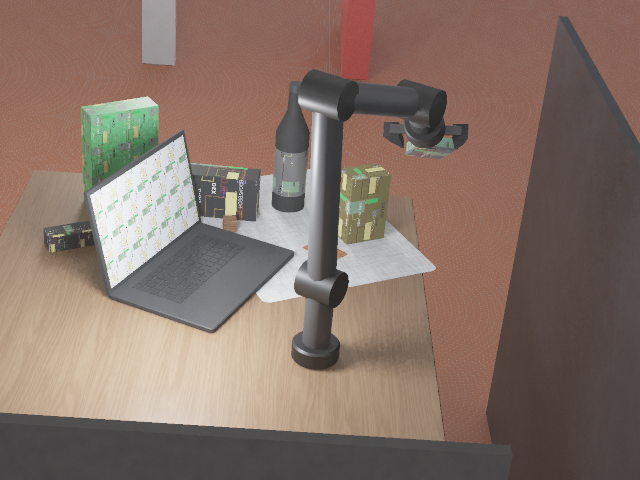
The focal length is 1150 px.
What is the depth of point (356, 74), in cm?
512.5
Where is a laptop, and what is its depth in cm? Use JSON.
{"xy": [173, 243], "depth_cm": 243.9}
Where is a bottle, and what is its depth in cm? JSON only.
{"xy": [291, 156], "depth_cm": 255.9}
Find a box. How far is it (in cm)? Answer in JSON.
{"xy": [363, 203], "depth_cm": 248.3}
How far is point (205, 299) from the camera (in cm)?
226.0
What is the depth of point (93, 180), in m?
2.53
